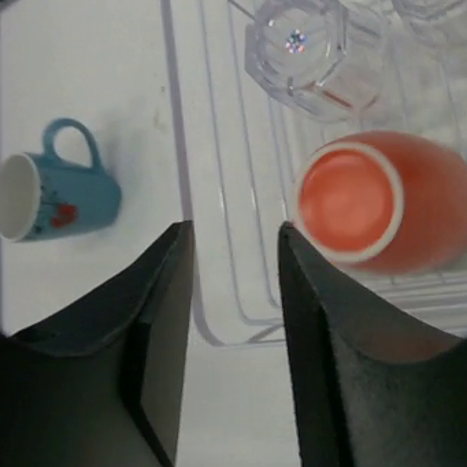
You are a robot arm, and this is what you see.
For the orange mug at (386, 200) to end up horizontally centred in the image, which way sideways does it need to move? left
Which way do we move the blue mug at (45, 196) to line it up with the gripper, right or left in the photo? right
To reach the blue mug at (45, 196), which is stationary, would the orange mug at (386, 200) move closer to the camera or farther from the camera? farther
